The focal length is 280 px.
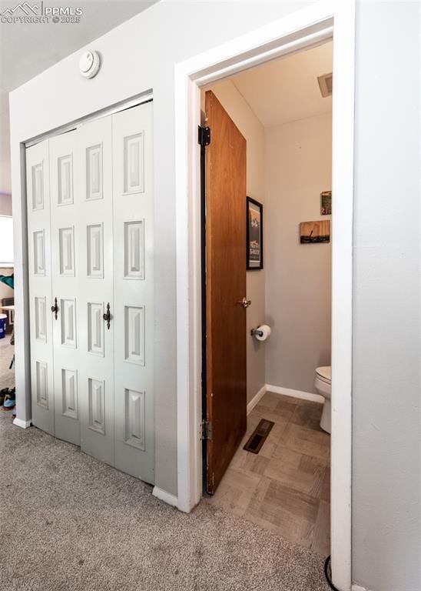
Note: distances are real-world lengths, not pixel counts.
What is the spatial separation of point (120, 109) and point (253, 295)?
1697mm

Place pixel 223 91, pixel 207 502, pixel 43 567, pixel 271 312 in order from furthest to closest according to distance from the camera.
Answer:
pixel 271 312 > pixel 223 91 > pixel 207 502 > pixel 43 567

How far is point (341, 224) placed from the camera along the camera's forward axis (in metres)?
1.00

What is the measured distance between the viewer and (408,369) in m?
0.94

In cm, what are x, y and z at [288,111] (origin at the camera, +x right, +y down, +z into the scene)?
(70, -164, 248)

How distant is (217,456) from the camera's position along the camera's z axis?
5.18 ft

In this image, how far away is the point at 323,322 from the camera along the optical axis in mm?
2600

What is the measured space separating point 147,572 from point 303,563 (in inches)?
25.0

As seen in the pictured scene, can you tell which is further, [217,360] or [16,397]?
[16,397]

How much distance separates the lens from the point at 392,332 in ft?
3.15

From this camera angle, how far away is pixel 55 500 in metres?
1.45

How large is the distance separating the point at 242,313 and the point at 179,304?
732 millimetres

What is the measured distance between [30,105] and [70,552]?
104 inches

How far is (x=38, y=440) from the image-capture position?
6.45ft

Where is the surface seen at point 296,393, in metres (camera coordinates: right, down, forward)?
(0.85, 0.97, 2.73)

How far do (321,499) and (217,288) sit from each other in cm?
127

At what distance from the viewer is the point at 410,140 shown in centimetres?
91

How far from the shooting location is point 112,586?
1051mm

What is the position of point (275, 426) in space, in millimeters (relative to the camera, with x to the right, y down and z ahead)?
(519, 1046, 2209)

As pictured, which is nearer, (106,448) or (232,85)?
(106,448)

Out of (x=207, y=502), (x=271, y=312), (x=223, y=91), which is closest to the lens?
(x=207, y=502)

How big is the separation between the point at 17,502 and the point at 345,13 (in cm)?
257

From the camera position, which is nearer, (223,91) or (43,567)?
(43,567)
